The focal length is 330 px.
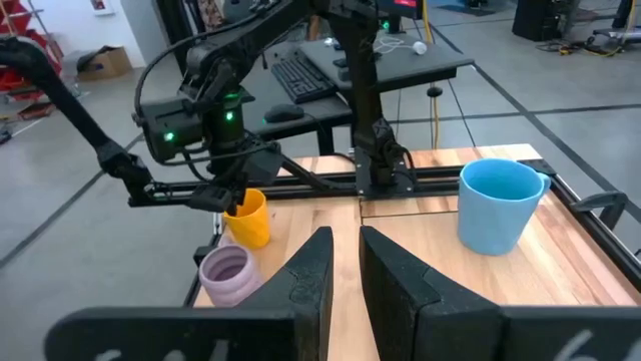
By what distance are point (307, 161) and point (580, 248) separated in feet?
2.025

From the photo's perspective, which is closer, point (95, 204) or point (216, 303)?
point (216, 303)

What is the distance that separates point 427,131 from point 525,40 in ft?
9.512

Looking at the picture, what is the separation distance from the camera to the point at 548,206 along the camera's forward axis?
66.2cm

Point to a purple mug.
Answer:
[227,273]

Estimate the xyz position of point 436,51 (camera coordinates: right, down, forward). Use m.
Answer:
(0.411, -0.457, 1.115)

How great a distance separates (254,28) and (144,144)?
9.852 feet

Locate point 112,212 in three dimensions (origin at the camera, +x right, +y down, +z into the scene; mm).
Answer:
(-1445, 200, 2259)

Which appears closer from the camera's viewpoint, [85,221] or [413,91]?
[85,221]

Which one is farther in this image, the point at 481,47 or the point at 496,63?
the point at 481,47

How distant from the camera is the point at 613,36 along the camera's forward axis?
3.508 meters

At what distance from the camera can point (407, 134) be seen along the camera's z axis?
2.577 m

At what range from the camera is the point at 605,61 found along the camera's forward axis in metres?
3.358

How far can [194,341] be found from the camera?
35 millimetres

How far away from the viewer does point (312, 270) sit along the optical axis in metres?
0.073

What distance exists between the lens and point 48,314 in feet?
5.281

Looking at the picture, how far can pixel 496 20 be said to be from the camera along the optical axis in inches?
203.08

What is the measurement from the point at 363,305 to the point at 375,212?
0.221 meters
